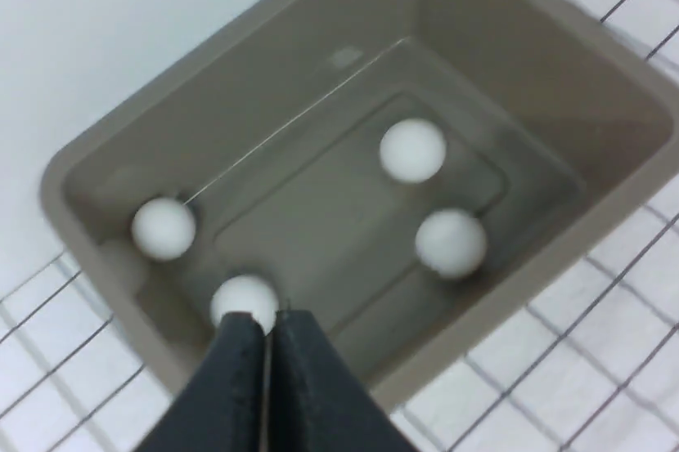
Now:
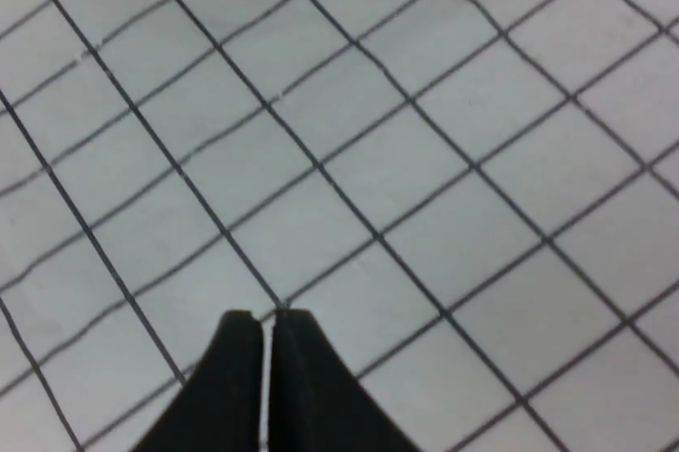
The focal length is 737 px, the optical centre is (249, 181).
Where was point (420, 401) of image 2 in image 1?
out of view
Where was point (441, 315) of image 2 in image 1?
out of view
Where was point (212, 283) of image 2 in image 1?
out of view
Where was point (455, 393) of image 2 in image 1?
out of view
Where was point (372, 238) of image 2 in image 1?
out of view
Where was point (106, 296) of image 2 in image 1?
out of view
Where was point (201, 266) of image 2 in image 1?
out of view
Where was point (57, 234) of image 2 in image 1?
out of view
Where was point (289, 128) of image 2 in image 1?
out of view
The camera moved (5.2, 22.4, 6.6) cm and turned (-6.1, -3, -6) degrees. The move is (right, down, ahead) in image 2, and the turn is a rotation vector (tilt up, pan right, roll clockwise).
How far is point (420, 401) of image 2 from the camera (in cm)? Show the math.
Same point in image 1: out of view, so can't triangulate
Estimated depth ≈ 27.8 cm
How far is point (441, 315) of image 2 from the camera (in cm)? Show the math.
Same point in image 1: out of view, so can't triangulate
Estimated depth ≈ 28.9 cm
